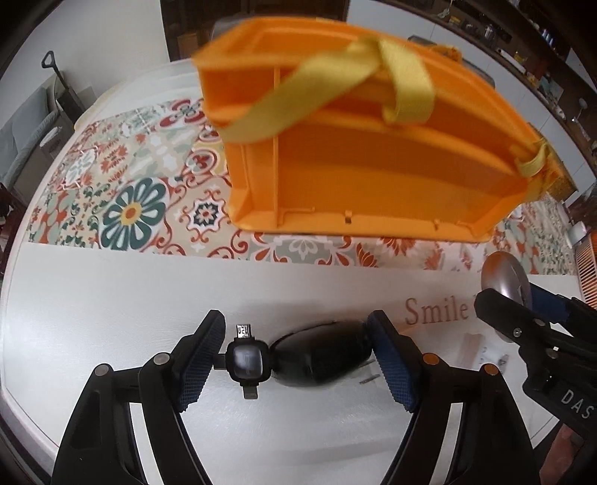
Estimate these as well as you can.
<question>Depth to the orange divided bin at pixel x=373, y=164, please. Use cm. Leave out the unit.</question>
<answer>13.6</answer>
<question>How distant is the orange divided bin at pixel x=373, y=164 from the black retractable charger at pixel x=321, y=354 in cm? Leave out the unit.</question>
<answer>11.8</answer>
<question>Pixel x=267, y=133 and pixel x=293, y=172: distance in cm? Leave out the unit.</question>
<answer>5.0</answer>
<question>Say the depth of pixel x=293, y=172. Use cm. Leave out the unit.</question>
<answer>14.5</answer>
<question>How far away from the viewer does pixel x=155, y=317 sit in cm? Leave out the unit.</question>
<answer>16.0</answer>
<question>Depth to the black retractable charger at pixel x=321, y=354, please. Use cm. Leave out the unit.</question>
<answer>9.2</answer>
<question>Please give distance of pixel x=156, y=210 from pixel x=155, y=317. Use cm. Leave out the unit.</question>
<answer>10.9</answer>
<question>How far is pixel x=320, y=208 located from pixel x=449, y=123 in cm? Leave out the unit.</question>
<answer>12.0</answer>
